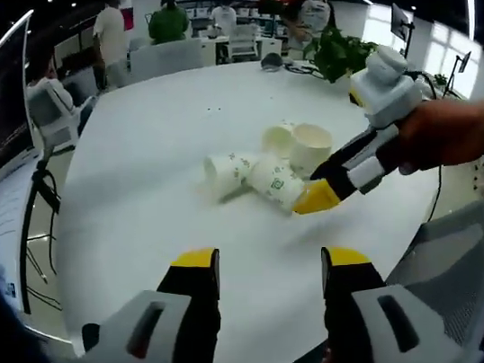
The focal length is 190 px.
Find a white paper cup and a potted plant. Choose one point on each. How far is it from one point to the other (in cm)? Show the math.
White paper cup: at (273, 178), depth: about 29.4 cm
Potted plant: at (338, 55), depth: about 64.7 cm
Difference in the image plane: about 53.3 cm
Depth difference = 64.7 - 29.4 = 35.3 cm
Straight-line distance = sqrt(difference in the image plane^2 + depth difference^2) = sqrt(53.3^2 + 35.3^2) = 63.9 cm
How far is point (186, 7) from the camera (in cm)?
333.1
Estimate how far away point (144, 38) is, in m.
3.099
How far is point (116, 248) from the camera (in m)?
0.214
